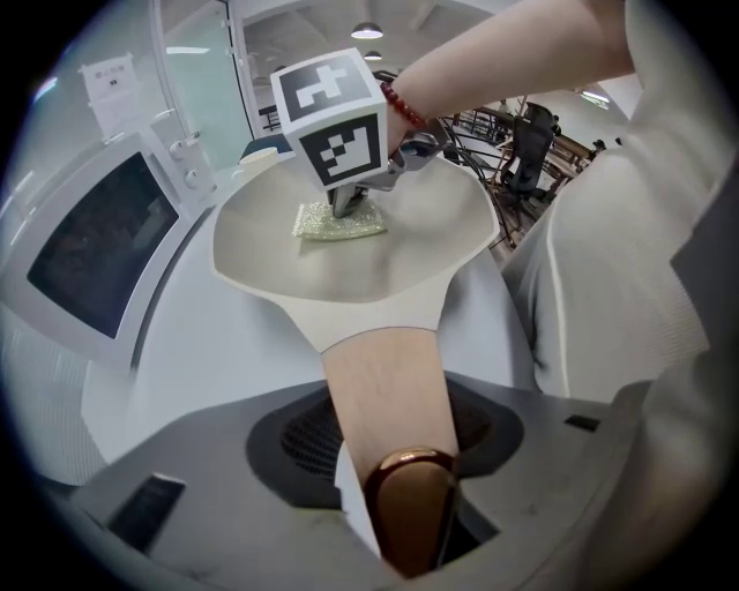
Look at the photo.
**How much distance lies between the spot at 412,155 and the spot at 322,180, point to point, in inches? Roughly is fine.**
4 in

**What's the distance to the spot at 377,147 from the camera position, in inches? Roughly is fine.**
4 in

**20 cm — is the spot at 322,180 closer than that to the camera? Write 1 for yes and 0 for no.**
1

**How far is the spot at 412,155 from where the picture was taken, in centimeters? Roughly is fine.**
16 cm

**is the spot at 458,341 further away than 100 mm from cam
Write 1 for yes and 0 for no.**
1

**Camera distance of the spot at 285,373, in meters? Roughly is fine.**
0.15 m

